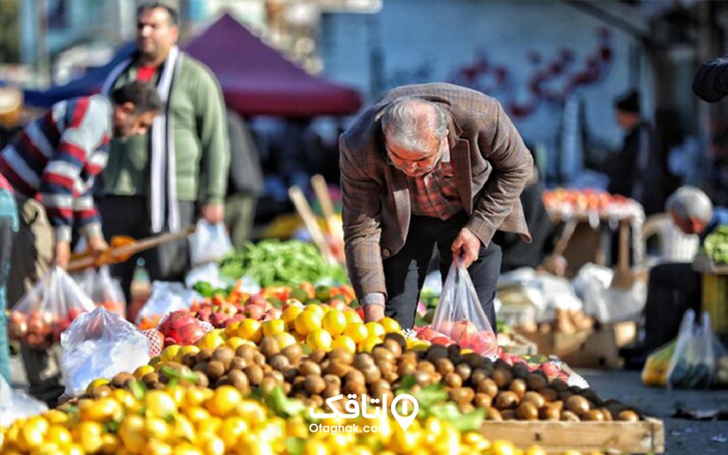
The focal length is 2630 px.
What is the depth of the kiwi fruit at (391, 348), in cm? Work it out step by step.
Edge pixels: (383, 339), (401, 353)
Real size ≈ 7.5 cm
Apparent size = sqrt((401 - 383)^2 + (353 - 339)^2) = 23 px
Depth = focal length * real size / apparent size = 2630 * 7.5 / 23 = 857.6 cm
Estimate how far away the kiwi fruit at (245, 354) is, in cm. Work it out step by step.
Edge pixels: (235, 353), (257, 353)
Real size ≈ 7.2 cm
Apparent size = 257 - 235 = 22 px
Depth = focal length * real size / apparent size = 2630 * 7.2 / 22 = 860.7 cm
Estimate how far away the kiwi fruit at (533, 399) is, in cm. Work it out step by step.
Edge pixels: (524, 393), (545, 404)
Real size ≈ 7.1 cm
Apparent size = sqrt((545 - 524)^2 + (404 - 393)^2) = 24 px
Depth = focal length * real size / apparent size = 2630 * 7.1 / 24 = 778.0 cm
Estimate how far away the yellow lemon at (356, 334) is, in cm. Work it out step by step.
Edge pixels: (343, 333), (368, 333)
Real size ≈ 8.7 cm
Apparent size = 368 - 343 = 25 px
Depth = focal length * real size / apparent size = 2630 * 8.7 / 25 = 915.2 cm
